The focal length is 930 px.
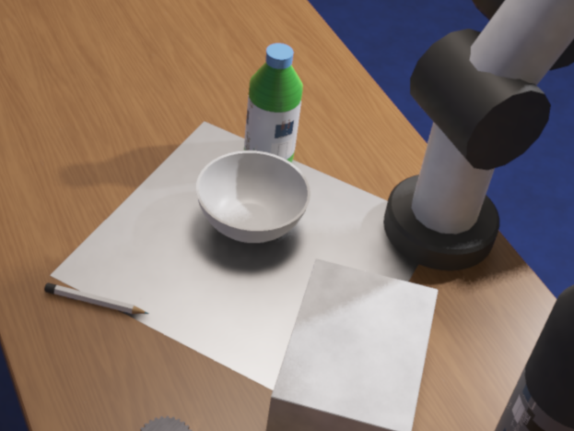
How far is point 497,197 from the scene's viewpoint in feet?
7.040

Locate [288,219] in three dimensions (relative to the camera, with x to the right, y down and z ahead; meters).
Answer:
(0.002, 0.004, 1.051)

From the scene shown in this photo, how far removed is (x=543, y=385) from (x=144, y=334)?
405 mm

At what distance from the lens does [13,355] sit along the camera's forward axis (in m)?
0.905

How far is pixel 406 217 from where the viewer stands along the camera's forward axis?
1.041m

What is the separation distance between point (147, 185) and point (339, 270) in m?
0.280

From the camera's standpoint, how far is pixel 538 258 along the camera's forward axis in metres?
2.022

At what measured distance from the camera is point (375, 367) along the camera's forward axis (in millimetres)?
851

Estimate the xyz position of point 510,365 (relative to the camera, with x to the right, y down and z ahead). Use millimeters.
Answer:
(230, 154, 954)

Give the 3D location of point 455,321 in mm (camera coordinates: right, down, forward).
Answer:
(179, 113, 988)

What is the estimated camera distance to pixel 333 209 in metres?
1.088

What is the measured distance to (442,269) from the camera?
3.385 ft

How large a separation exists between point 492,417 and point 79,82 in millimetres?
668

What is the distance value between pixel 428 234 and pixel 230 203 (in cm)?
22.9

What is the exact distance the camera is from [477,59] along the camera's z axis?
0.903 meters

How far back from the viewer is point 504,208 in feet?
6.969
